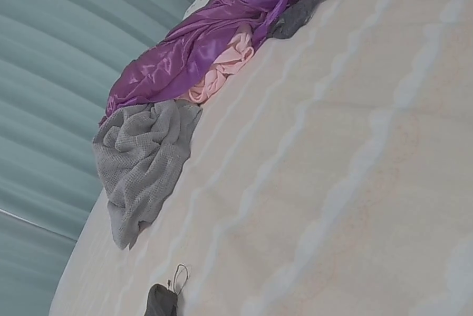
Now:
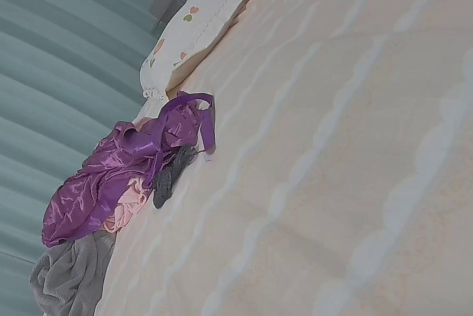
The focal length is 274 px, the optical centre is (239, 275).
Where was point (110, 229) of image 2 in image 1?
[196, 98]
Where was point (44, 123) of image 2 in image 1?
[71, 80]
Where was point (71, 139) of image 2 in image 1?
[99, 97]
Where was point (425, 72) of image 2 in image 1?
out of view
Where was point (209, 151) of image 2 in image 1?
out of view
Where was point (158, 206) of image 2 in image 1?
[289, 34]
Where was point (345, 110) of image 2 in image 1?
out of view
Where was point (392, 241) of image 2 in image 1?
out of view
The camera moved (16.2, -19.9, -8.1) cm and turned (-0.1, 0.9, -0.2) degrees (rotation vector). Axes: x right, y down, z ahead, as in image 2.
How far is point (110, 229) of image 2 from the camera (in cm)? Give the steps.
Match in image 1: (196, 98)
Lens distortion: too large to triangulate
Estimated depth ≈ 47.1 cm
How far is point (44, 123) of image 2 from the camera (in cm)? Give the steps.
Match in image 1: (71, 80)
Lens distortion: too large to triangulate
Estimated depth ≈ 113.5 cm
